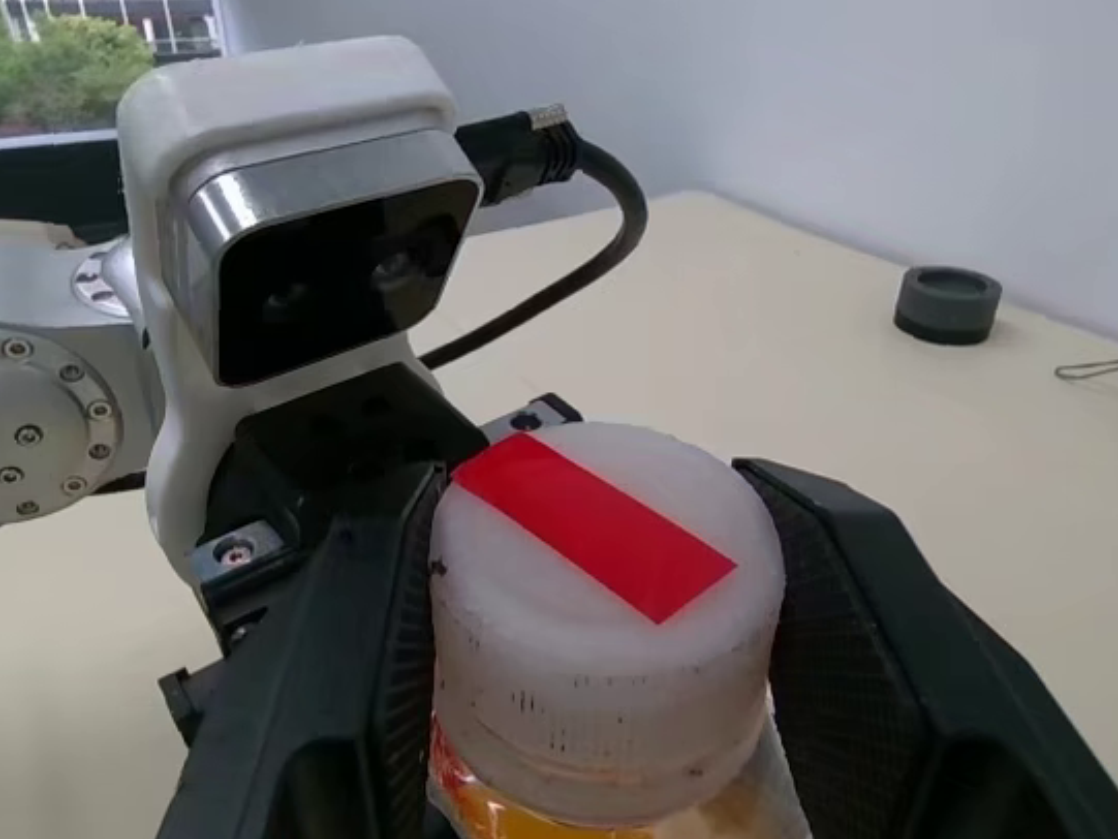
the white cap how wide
3.5 cm
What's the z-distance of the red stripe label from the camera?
8.4 cm
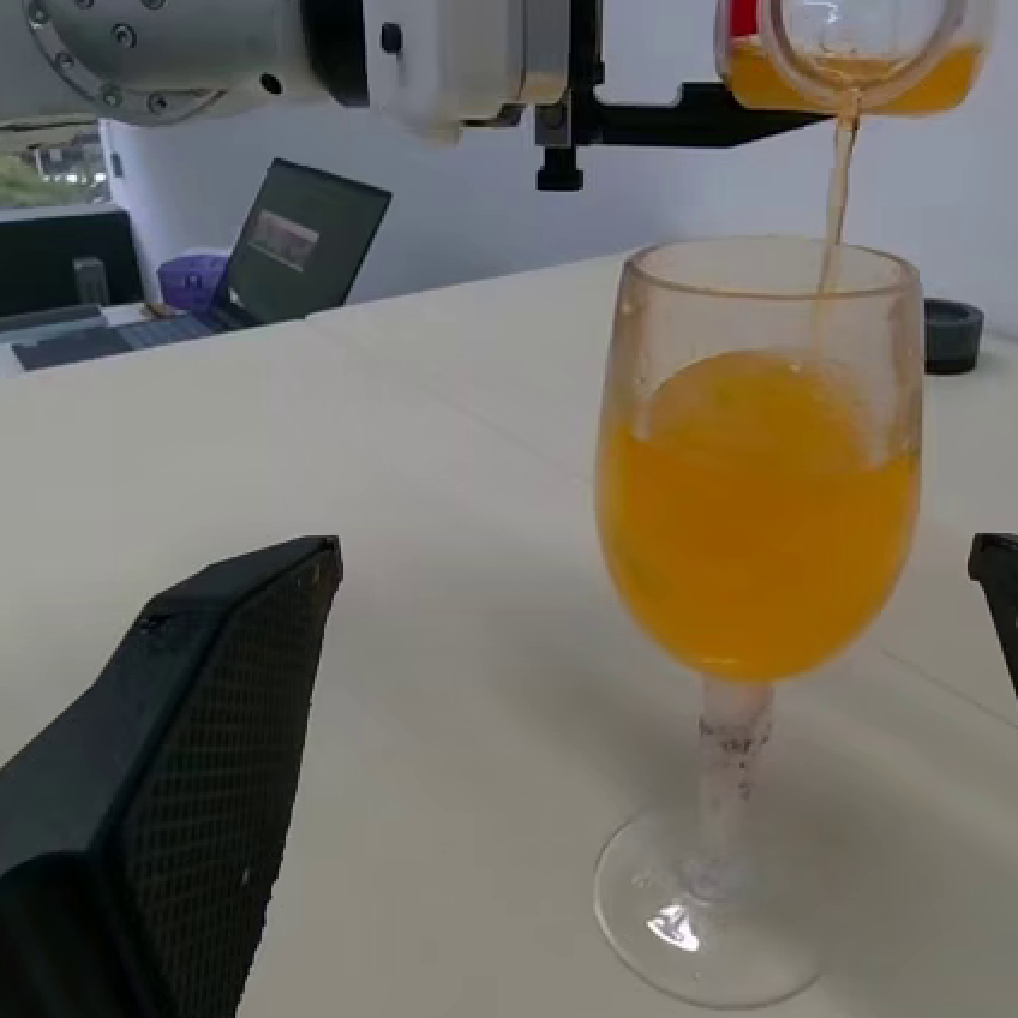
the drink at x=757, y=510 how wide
6.5 cm
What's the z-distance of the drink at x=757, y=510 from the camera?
17.7 cm
